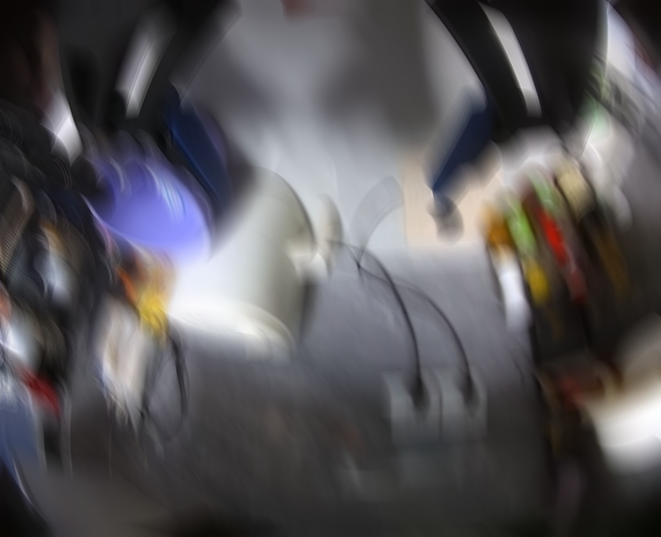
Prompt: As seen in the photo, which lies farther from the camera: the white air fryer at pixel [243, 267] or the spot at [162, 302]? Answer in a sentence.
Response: The farther one is the spot at [162, 302].

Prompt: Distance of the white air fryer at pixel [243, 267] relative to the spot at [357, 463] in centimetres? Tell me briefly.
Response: Around 38.0 cm, point to point.

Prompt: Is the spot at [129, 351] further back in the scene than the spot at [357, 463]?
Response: Yes.

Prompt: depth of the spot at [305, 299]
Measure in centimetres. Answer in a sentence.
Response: The camera is 53.7 cm from the spot at [305, 299].

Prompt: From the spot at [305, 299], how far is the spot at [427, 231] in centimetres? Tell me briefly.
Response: 28.9 cm or so.

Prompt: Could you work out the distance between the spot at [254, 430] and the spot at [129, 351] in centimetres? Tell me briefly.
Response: Roughly 40.0 cm.

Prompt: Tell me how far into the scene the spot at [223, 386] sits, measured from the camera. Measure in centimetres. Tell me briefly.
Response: Roughly 47.8 cm.

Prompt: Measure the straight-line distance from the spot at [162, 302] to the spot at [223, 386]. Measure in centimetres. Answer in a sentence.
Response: My estimate is 26.8 cm.

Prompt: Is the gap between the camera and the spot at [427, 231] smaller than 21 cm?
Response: No.

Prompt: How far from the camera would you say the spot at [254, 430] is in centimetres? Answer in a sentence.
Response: I'd estimate 41.9 cm.

